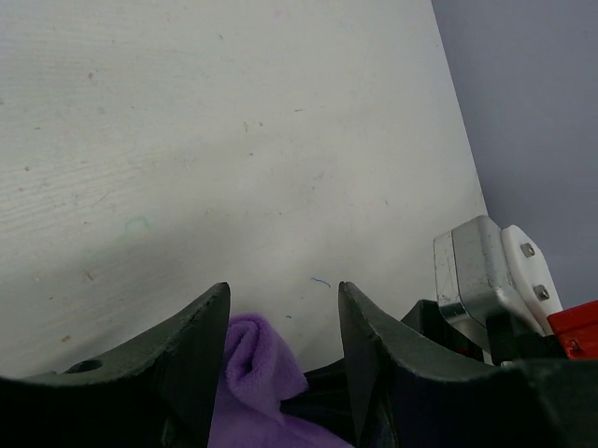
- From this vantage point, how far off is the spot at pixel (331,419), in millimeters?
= 217
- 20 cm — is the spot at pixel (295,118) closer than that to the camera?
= No.
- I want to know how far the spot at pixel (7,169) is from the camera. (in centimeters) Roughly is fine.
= 16
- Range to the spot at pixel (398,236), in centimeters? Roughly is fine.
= 39
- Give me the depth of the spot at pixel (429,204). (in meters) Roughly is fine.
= 0.46
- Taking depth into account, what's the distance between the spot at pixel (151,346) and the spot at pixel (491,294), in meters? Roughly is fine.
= 0.10
